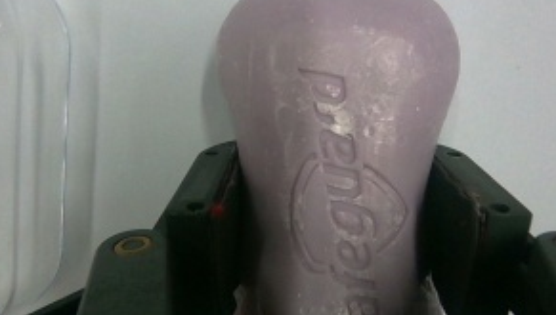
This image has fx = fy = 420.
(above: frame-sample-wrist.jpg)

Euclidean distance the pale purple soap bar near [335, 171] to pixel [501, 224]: 0.03 metres
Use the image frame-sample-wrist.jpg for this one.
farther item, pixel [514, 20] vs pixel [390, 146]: pixel [514, 20]
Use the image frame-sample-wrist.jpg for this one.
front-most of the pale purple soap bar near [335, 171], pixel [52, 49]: the pale purple soap bar near [335, 171]
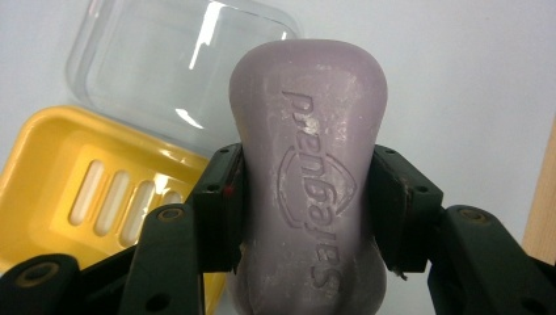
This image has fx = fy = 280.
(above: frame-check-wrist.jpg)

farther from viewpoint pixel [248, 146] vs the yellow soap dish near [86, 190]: the yellow soap dish near [86, 190]
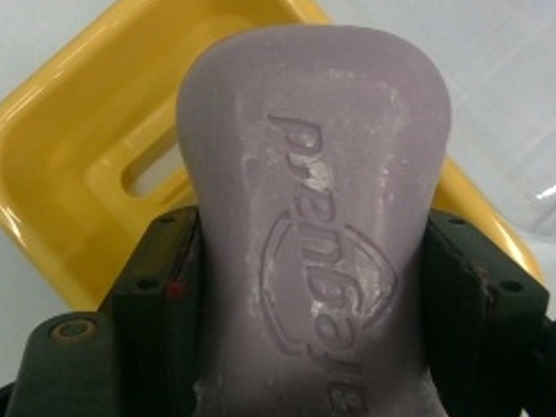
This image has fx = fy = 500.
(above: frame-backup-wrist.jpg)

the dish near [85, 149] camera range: 0.14 metres
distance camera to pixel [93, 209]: 0.14 metres
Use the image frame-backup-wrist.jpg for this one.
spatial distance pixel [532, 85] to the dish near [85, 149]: 0.14 metres
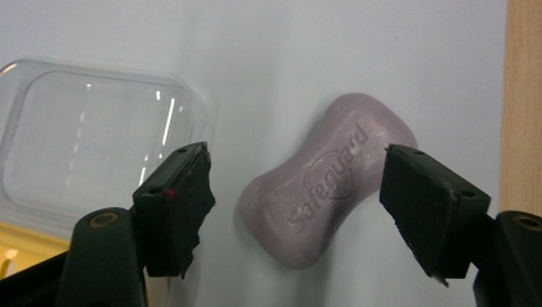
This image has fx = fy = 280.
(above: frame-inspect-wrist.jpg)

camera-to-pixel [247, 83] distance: 0.17 metres
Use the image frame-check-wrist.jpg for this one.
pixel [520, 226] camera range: 0.18 metres
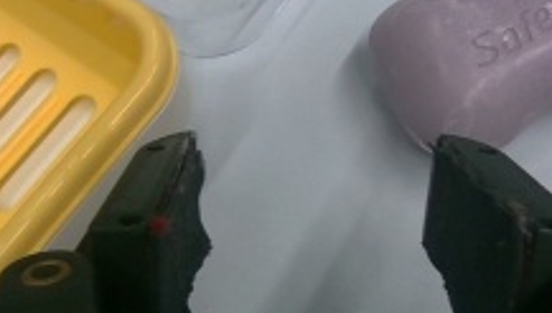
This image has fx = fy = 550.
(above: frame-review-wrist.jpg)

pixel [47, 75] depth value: 0.17 metres
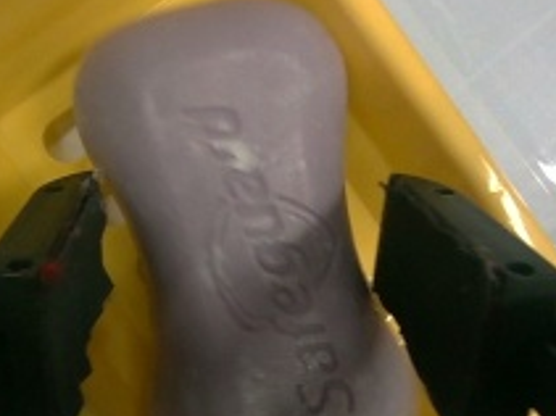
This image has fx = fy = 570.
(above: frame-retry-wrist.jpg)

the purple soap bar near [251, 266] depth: 0.08 metres
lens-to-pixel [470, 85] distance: 0.15 metres
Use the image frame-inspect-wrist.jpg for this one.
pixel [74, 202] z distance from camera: 0.18 metres
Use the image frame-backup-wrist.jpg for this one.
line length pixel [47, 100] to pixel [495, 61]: 0.13 metres
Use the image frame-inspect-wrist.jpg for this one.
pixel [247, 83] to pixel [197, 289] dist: 0.13 metres
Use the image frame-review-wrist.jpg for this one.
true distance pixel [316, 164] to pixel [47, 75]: 0.09 metres
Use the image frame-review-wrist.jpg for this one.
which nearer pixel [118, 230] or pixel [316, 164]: pixel [118, 230]
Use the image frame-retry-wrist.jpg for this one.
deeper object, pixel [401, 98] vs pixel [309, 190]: pixel [401, 98]
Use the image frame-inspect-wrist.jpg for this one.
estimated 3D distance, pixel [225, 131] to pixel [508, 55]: 0.17 metres
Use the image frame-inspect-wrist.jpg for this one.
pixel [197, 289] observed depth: 0.16 metres
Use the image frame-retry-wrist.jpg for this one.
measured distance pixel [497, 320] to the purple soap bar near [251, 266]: 0.03 metres
